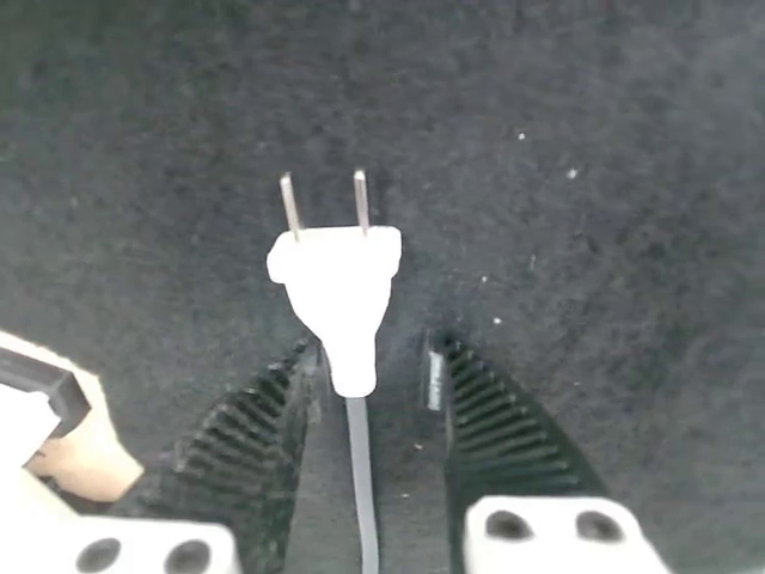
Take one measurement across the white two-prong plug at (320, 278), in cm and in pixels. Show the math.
True span ≈ 2.5 cm
Edges: (268, 269), (390, 290)
Apparent span = √((390 - 268)² + (290 - 269)²) = 124 px
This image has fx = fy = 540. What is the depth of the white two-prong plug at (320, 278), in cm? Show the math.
Distance = focal length × true span / apparent span = 540 × 2.5 / 124 = 10.9 cm
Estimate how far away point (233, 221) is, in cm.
10.7
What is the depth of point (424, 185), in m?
0.101
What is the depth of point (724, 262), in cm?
10.4
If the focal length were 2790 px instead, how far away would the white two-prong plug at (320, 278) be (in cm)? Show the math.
Distance = focal length × true span / apparent span = 2790 × 2.5 / 124 = 56.2 cm
